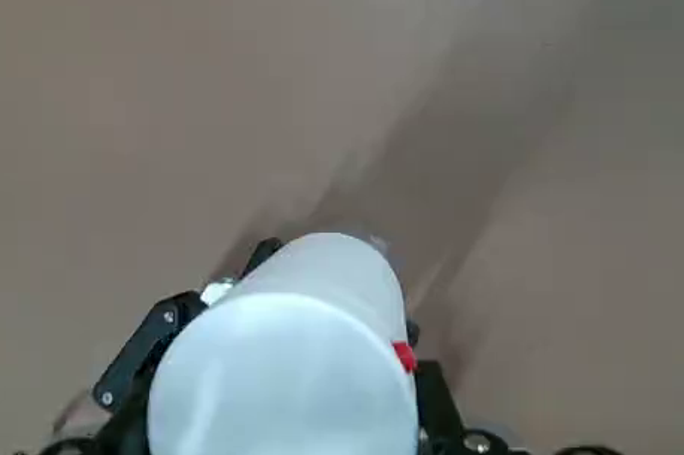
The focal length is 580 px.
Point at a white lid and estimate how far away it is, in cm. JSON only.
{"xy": [284, 412], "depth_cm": 11.5}
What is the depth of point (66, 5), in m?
0.320
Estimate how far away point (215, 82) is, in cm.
30.9
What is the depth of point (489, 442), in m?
0.103
